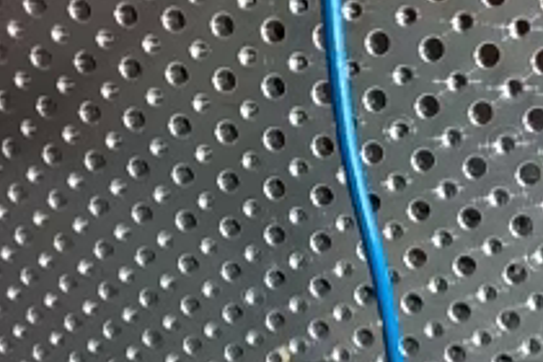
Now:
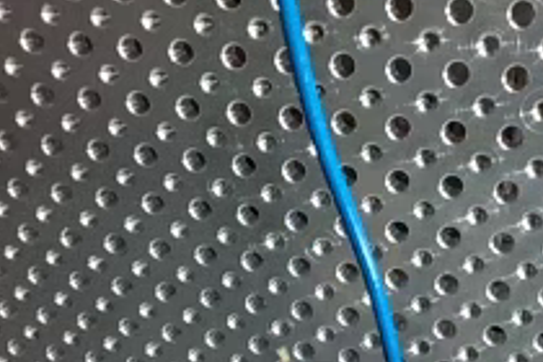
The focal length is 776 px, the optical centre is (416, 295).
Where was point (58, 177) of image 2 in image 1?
[55, 188]
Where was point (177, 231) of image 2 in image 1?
[163, 240]
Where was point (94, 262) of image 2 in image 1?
[83, 266]
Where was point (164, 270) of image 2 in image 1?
[148, 276]
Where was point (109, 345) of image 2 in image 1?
[94, 345]
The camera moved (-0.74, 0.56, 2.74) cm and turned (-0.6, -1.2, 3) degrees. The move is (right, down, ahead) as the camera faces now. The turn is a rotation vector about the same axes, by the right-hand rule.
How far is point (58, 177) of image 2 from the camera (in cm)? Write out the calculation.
Match in image 1: (55, 188)
Lens distortion: small
With the camera's turn undone = (55, 188) rotated by (0.6, 1.2, -3) degrees = (69, 199)
Disparity in y = 199 - 177 = 22 px
Pixels from centre = 199 - 295 = -96 px
Depth = (focal length * move down - pixels from centre * move ahead) / disparity = (776 * 0.56 - (-96) * 2.74) / 22 = (434.56 - (-263.04)) / 22 = 697.6 / 22 = 31.7 cm
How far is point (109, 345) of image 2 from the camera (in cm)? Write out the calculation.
Match in image 1: (94, 345)
Lens distortion: small
With the camera's turn undone = (94, 345) rotated by (0.6, 1.2, -3) degrees = (116, 353)
Disparity in y = 353 - 345 = 8 px, too small to triangulate
Estimated depth: about 35.2 cm
